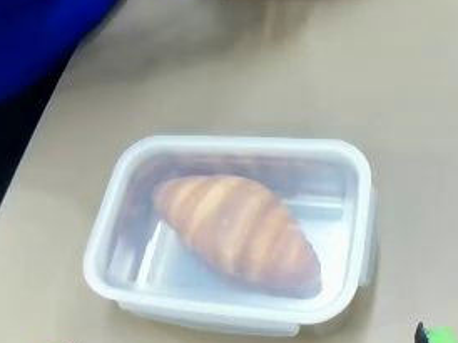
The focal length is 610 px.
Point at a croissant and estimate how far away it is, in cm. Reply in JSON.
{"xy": [224, 216], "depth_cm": 42.2}
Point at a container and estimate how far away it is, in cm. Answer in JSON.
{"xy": [139, 266], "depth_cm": 45.6}
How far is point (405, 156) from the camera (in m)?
0.466
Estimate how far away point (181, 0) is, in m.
0.636
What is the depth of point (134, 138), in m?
0.546
